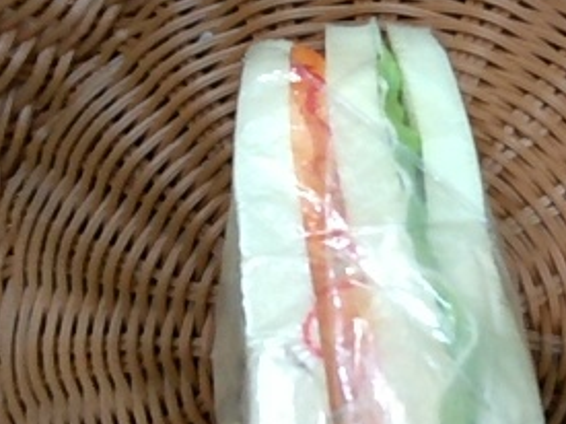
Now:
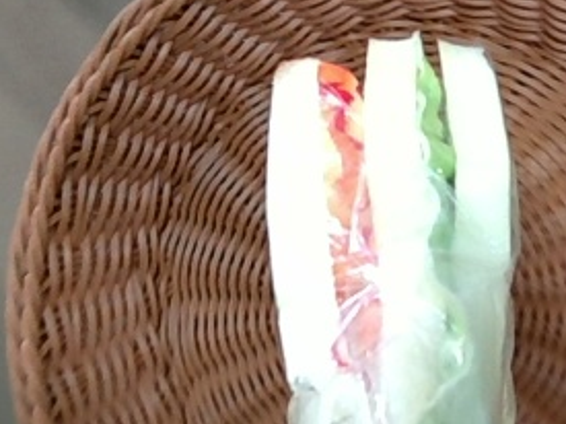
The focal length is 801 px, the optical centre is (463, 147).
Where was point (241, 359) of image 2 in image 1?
[106, 387]
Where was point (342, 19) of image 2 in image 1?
out of view
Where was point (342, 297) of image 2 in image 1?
moved
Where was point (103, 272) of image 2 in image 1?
out of view
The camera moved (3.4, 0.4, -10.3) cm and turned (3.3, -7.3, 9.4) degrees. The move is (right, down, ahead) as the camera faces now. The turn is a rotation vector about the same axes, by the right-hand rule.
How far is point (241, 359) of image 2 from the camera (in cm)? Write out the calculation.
Match in image 1: (106, 387)
Lens distortion: small
Corrected for the turn = (106, 387) rotated by (-3.3, 7.3, -9.4) degrees = (262, 472)
Parallax in y = 472 - 359 = 113 px
Pixels from centre = 472 - 147 = 325 px
Depth = (focal length · move down - pixels from centre · move ahead) / parallax = (801 · 0.4 - 325 · (-10.3)) / 113 = (320.4 - (-3347.5)) / 113 = 3667.9 / 113 = 32.5 cm
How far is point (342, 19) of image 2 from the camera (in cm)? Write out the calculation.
Match in image 1: out of view, so can't triangulate
Depth ≈ 32.0 cm
